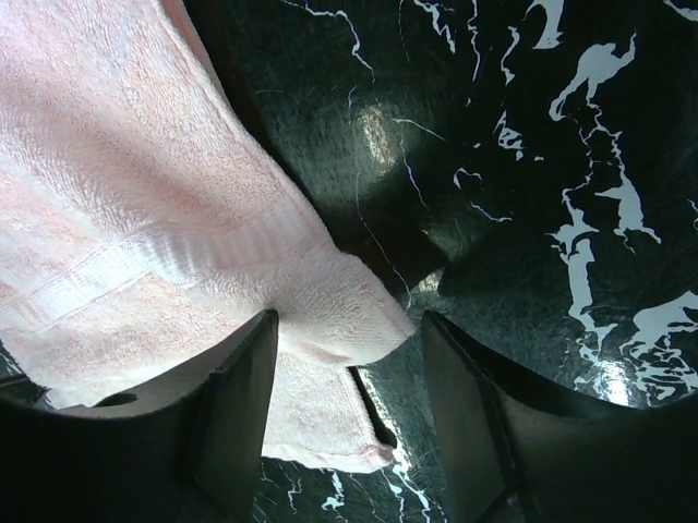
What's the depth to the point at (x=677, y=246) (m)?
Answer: Estimated at 0.119 m.
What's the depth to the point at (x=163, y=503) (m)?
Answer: Estimated at 0.066 m.
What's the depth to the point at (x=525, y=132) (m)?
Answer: Estimated at 0.119 m.
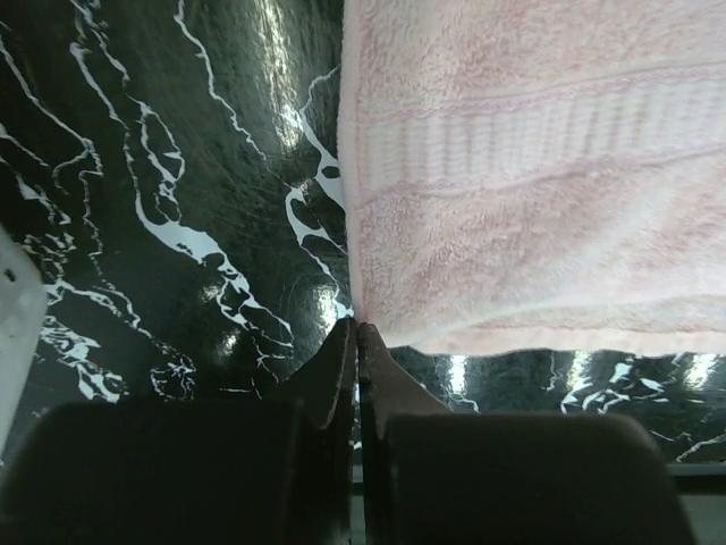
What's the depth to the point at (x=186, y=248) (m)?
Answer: Estimated at 0.170 m.
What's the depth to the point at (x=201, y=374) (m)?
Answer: Estimated at 0.221 m.
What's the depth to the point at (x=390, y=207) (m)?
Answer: Estimated at 0.144 m.
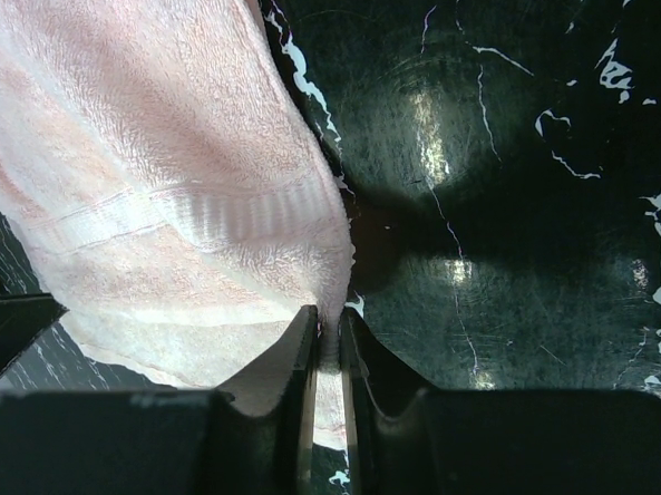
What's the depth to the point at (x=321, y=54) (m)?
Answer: Estimated at 0.144 m.
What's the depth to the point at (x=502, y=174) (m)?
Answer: Estimated at 0.129 m.
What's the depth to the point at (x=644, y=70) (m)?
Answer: Estimated at 0.101 m.
